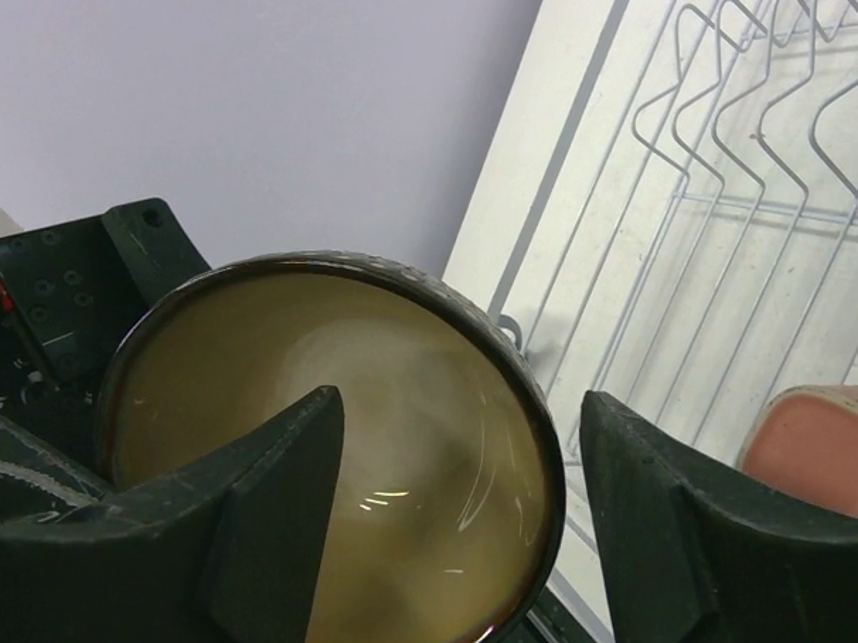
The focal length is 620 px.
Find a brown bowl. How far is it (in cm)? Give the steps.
Pixel: (288, 323)
Endpoints: (181, 288), (526, 609)
Size in pixels = sqrt((526 - 181)**2 + (609 - 288)**2) = 471 px
Physical size ~ 10.9 cm
Distance from the camera = focal length * physical size / size in pixels = 620 * 10.9 / 471 = 14.3 cm
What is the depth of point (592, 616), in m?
0.408
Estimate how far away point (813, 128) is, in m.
0.360
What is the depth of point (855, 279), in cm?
32.0
